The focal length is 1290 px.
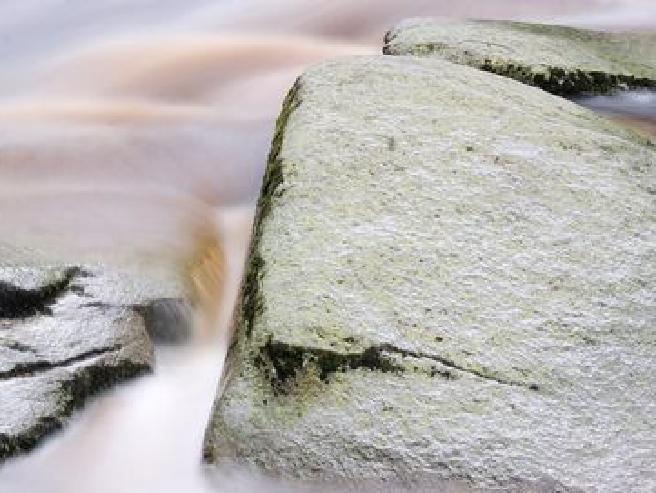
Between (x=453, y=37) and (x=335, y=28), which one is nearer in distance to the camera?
(x=453, y=37)

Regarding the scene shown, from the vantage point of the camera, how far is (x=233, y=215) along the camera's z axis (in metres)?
3.26

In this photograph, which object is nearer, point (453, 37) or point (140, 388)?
point (140, 388)

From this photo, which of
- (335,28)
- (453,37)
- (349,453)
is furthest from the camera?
(335,28)

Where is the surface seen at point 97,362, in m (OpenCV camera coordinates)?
(-0.43, 0.22, 2.43)

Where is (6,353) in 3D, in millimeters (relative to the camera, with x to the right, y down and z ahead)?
(-598, 200, 2381)

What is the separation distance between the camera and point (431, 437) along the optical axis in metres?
2.18

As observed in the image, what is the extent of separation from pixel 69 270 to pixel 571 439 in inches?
40.1

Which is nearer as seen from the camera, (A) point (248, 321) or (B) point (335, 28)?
(A) point (248, 321)

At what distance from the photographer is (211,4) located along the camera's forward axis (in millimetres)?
5346

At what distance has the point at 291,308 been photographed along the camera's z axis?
235 centimetres

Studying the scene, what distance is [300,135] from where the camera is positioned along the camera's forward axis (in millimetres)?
2911

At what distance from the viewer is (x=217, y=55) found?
4.62 meters

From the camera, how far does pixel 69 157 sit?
351 centimetres

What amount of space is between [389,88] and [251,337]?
956 millimetres

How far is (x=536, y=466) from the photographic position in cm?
218

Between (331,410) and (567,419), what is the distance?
39 centimetres

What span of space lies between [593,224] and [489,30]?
137 centimetres

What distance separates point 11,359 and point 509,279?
3.09ft

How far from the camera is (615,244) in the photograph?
264 centimetres

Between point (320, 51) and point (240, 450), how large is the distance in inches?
104

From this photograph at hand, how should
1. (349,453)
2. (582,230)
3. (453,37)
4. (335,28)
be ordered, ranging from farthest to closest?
(335,28), (453,37), (582,230), (349,453)

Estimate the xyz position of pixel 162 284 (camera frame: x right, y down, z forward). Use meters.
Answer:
(-0.34, 0.08, 2.68)
